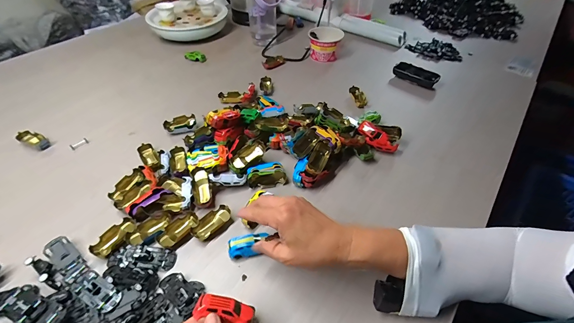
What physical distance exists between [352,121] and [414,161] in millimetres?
143

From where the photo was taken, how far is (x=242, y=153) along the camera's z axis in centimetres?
51.1

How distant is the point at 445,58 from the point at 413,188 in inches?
15.43

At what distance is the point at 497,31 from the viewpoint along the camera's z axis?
70.6cm

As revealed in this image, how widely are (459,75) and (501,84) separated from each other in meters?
0.09

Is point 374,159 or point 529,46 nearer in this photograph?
point 374,159

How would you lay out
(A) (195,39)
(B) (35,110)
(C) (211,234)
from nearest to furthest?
(C) (211,234) < (B) (35,110) < (A) (195,39)

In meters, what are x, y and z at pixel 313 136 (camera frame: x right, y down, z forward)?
(0.049, -0.047, 0.522)

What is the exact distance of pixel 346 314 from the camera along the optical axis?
1.143ft

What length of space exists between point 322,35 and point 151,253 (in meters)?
0.68

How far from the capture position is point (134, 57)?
2.720 feet

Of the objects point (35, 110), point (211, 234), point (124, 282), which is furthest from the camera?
point (35, 110)

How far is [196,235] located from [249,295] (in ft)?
0.39

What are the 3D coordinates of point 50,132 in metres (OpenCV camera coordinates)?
(-0.494, -0.060, 0.592)

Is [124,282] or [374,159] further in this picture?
[374,159]

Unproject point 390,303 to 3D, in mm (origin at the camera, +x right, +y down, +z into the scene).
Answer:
(121, 166, 329)

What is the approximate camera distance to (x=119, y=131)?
1.946 ft

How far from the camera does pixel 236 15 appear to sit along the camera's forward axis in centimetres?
97.4

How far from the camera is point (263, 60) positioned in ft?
2.49

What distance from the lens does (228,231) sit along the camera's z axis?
1.411ft

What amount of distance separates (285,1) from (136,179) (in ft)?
2.72

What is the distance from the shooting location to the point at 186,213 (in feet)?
1.45
